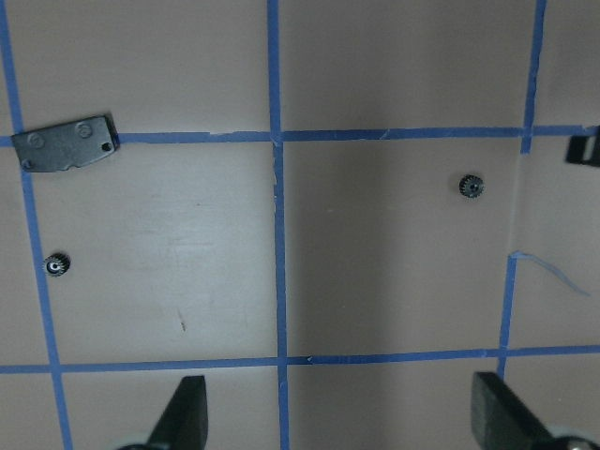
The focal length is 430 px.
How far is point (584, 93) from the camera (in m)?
0.406
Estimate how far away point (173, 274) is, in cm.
43.9
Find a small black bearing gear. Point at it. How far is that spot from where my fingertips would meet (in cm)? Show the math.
Where the fingertips would meet: at (336, 382), depth ≈ 16.0 cm
Small black bearing gear: at (472, 187), depth ≈ 42.2 cm
Forward = object depth − fingertip depth = 42.2 − 16.0 = 26.2 cm
Right of the fingertips ≈ 15.2 cm
Down from the fingertips ≈ -9.5 cm
Total distance = √(forward² + right² + down²) = √(26.2² + 15.2² + (-9.5)²) = 31.7 cm
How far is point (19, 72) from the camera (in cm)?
38.5
